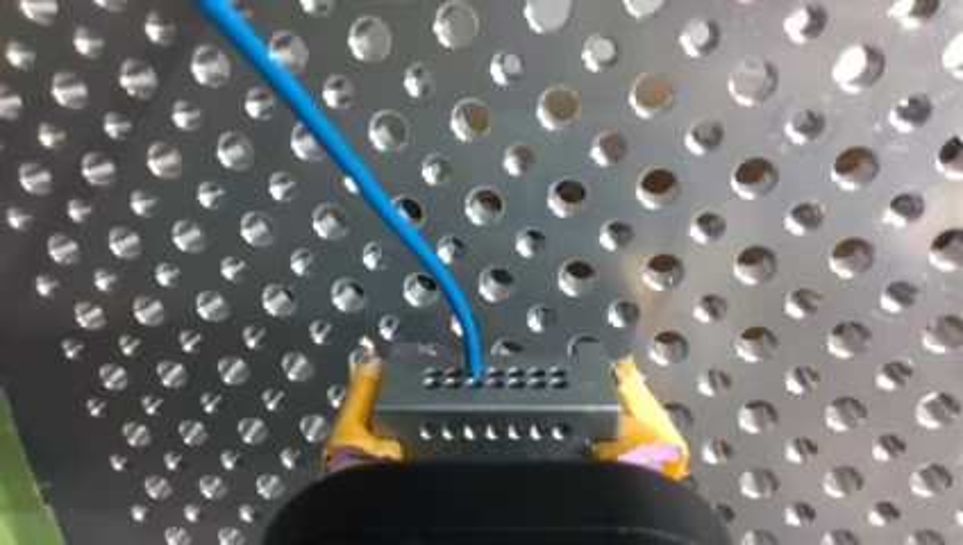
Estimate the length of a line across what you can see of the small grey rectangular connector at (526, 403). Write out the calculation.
True size ≈ 4.1 cm
Opposite edges: (376, 402), (619, 405)
Size in the image = √((619 - 376)² + (405 - 402)²) = 243 px
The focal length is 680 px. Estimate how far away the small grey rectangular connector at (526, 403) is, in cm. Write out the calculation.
Depth = focal length × true size / size in the image = 680 × 4.1 / 243 = 11.5 cm
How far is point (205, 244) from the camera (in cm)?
18.1
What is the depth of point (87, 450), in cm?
21.8
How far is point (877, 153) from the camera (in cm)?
14.3
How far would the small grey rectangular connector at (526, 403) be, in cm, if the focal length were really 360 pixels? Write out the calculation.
Depth = focal length × true size / size in the image = 360 × 4.1 / 243 = 6.1 cm
